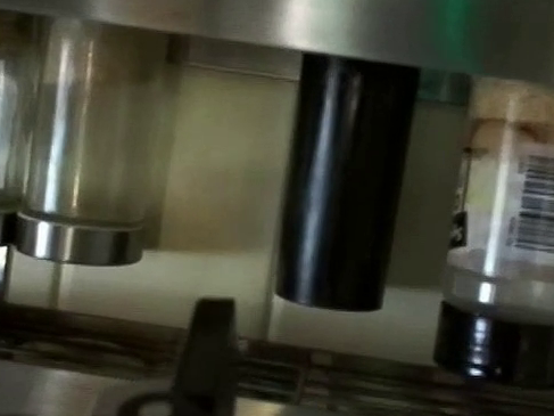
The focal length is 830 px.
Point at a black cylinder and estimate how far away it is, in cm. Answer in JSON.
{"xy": [349, 182], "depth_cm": 27.2}
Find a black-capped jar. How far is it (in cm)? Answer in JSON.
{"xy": [526, 214], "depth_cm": 24.6}
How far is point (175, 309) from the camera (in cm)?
33.0
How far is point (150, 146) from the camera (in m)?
0.301
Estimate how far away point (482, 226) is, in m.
0.252
